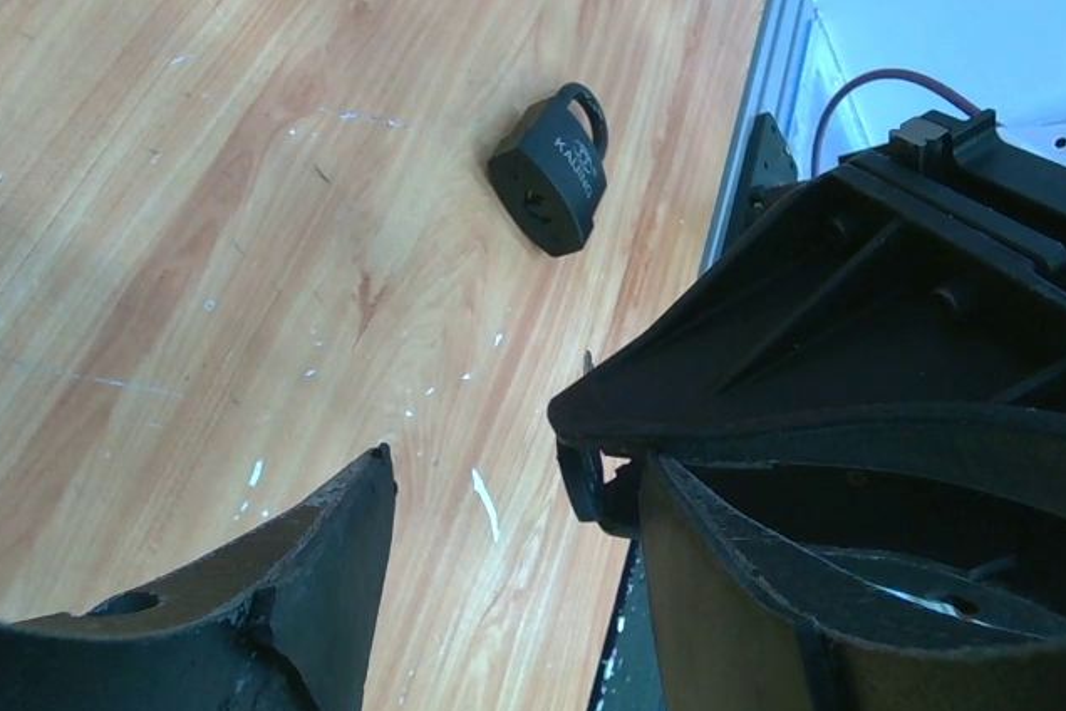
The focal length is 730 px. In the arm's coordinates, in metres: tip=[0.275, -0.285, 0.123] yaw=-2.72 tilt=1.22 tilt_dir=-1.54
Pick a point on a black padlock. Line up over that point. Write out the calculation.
Black padlock: at (548, 158)
Going straight down, the gripper lands at: (251, 471)
Error right in the picture: about 0.111 m
Error up in the picture: about 0.137 m
Picture right, in the arm's axes = (cos(yaw), sin(yaw)) = (cos(-2.72), sin(-2.72)) = (-0.912, -0.409)
Picture up, in the arm's axes = (-sin(yaw), cos(yaw)) = (0.409, -0.912)
Move = error right * picture right + error up * picture up = 0.111 * (-0.912, -0.409) + 0.137 * (0.409, -0.912) = (-0.045, -0.170) m
New position = tip + move = (0.275, -0.285) + (-0.045, -0.170) = (0.230, -0.455) m
Length of the move = sqrt((-0.045)^2 + (-0.170)^2) = 0.176 m
Lined up to begin with (within 0.02 m)? 0.176 >= 0.02, so no
